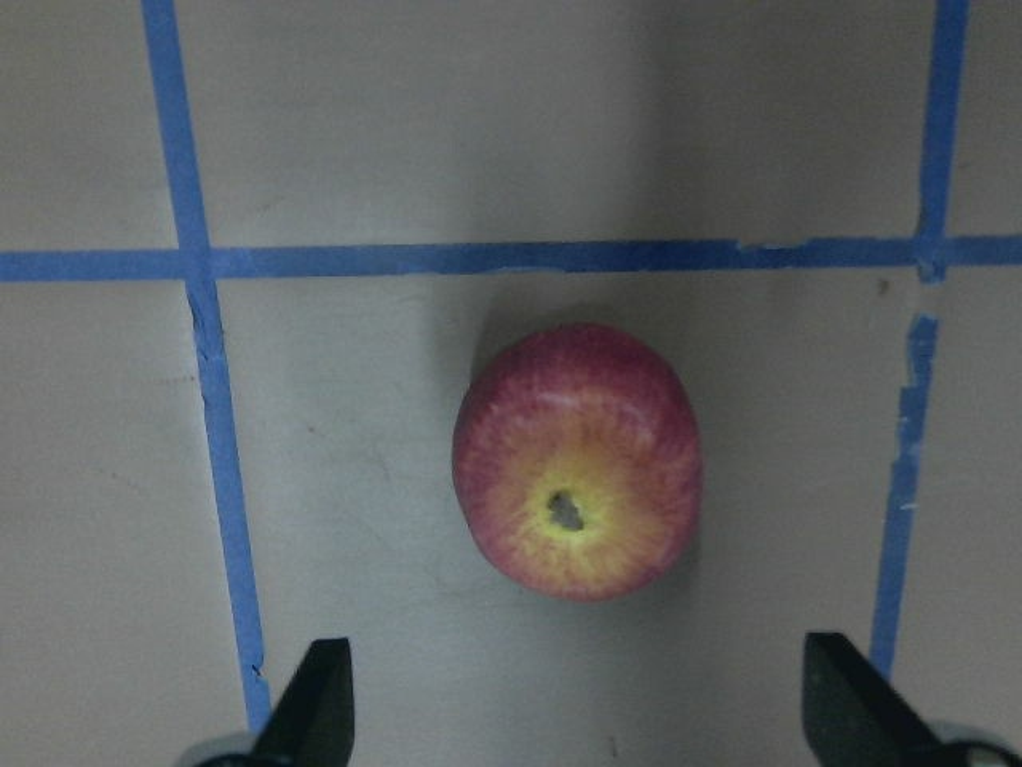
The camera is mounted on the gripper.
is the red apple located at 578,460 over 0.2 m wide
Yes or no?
no
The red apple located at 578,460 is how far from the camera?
19 cm, roughly.
